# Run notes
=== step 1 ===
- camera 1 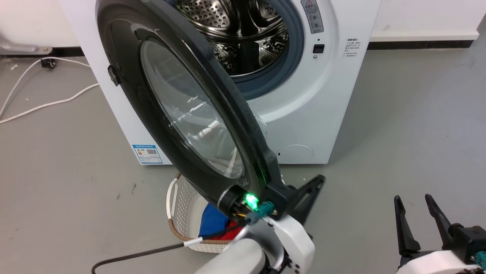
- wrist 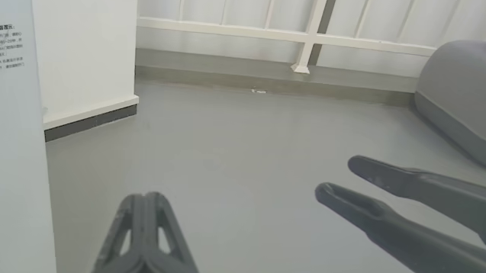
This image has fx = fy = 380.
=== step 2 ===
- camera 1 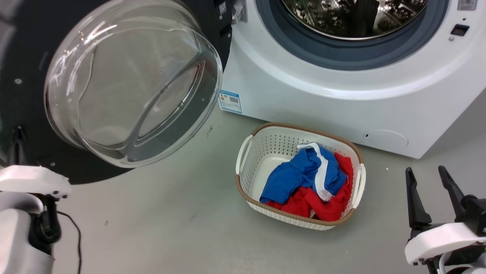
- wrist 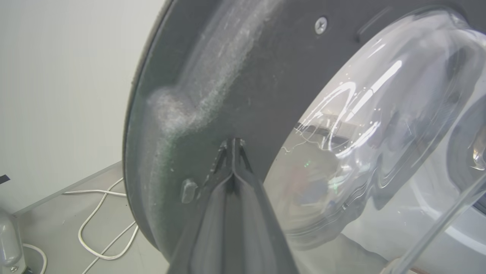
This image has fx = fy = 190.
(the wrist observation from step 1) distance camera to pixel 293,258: 2.9 ft.
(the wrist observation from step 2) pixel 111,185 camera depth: 2.5 ft.
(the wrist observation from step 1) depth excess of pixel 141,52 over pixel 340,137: 0.9 ft.
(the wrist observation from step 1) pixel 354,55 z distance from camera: 6.1 ft.
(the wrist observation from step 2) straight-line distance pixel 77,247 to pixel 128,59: 2.1 ft.
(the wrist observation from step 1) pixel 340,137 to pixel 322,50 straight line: 1.7 ft.
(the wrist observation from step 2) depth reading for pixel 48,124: 1.9 ft.
